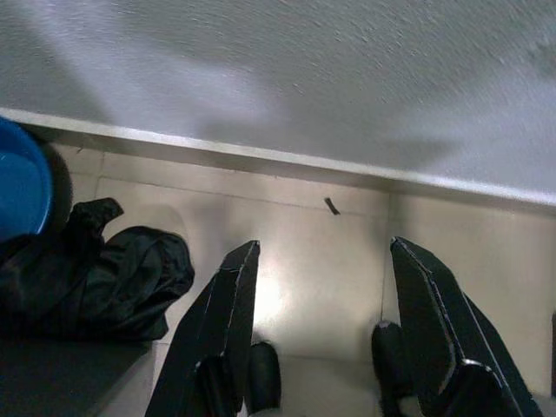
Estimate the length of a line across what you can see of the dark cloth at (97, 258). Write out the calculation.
Actual size ≈ 24.4 cm
Endpoints: (97, 199), (97, 340)
Apparent size = 340 - 199 = 141 px
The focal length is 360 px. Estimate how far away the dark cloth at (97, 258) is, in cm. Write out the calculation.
Distance = focal length × actual size / apparent size = 360 × 24.4 / 141 = 62.3 cm
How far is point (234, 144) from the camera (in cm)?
59.1
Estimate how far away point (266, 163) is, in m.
0.636
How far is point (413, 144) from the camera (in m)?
0.506
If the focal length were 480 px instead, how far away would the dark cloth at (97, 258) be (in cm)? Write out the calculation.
Distance = focal length × actual size / apparent size = 480 × 24.4 / 141 = 83.1 cm
